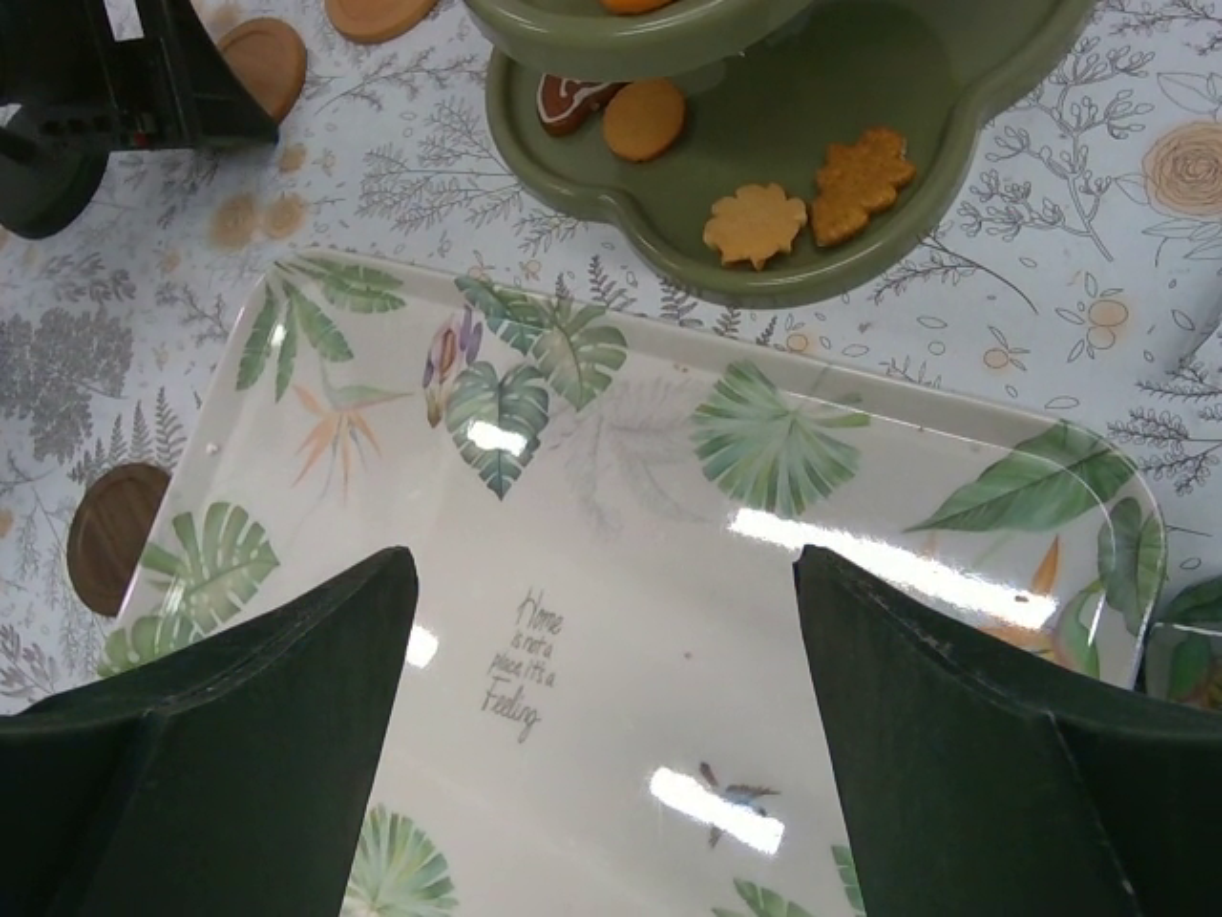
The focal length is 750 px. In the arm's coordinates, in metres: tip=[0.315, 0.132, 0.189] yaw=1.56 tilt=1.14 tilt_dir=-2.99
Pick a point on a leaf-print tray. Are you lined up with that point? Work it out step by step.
Leaf-print tray: at (604, 482)
Where the gripper would land if lowered straight down: (754, 609)
Offset right in the image ≈ -0.065 m
Offset up in the image ≈ 0.057 m
Image right, in the arm's axes = (cos(yaw), sin(yaw)) = (cos(1.56), sin(1.56)) = (0.011, 1.000)
Image up, in the arm's axes = (-sin(yaw), cos(yaw)) = (-1.000, 0.011)
Move = offset right × image right + offset up × image up = -0.065 × (0.011, 1.000) + 0.057 × (-1.000, 0.011) = (-0.058, -0.064) m
New position = tip + move = (0.315, 0.132) + (-0.058, -0.064) = (0.257, 0.068) m
Length of the move = √((-0.058)² + (-0.064)²) = 0.086 m
Lined up (within 0.02 m)? 0.086 ≥ 0.02, so no
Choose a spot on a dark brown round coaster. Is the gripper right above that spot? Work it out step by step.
Dark brown round coaster: at (111, 524)
Where the gripper would land if lowered straight down: (754, 609)
Offset right in the image ≈ -0.376 m
Offset up in the image ≈ 0.056 m
Image right, in the arm's axes = (cos(yaw), sin(yaw)) = (cos(1.56), sin(1.56)) = (0.011, 1.000)
Image up, in the arm's axes = (-sin(yaw), cos(yaw)) = (-1.000, 0.011)
Move = offset right × image right + offset up × image up = -0.376 × (0.011, 1.000) + 0.056 × (-1.000, 0.011) = (-0.060, -0.375) m
New position = tip + move = (0.315, 0.132) + (-0.060, -0.375) = (0.255, -0.243) m
Length of the move = √((-0.060)² + (-0.375)²) = 0.380 m
Lined up (within 0.02 m)? 0.380 ≥ 0.02, so no
